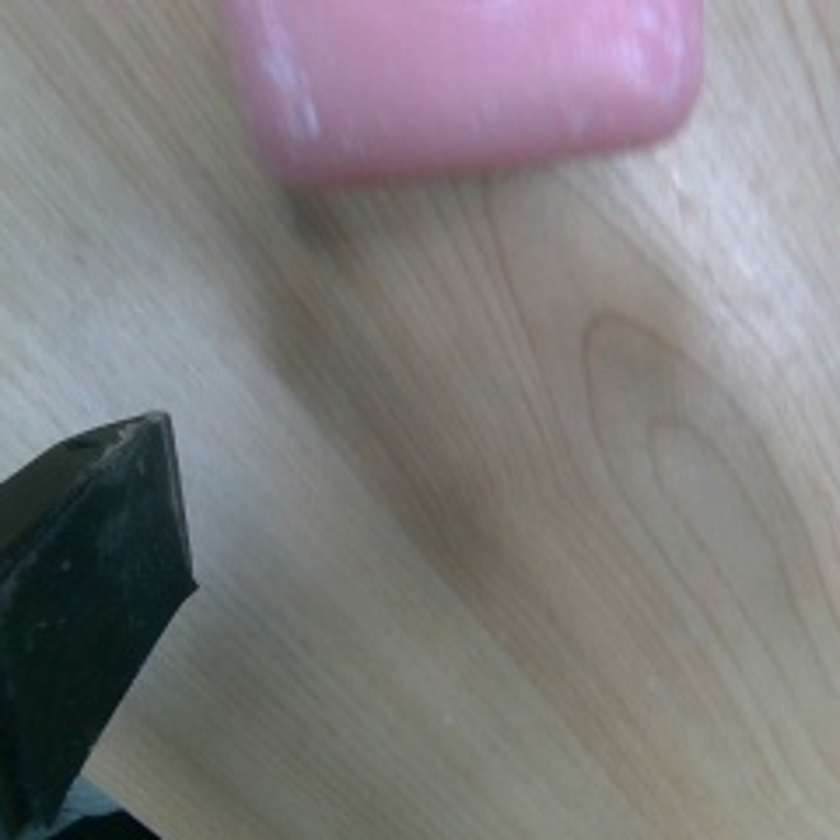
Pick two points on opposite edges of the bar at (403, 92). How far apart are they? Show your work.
Physical size ≈ 4.7 cm
Endpoints: (239, 92), (698, 92)
Apparent size = 698 - 239 = 459 px
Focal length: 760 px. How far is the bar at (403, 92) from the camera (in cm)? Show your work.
Distance from the camera = focal length × physical size / apparent size = 760 × 4.7 / 459 = 7.8 cm
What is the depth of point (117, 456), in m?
0.07
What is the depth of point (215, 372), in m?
0.12
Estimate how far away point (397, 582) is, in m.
0.13
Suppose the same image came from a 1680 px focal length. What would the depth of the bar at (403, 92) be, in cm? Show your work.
Distance from the camera = focal length × physical size / apparent size = 1680 × 4.7 / 459 = 17.2 cm
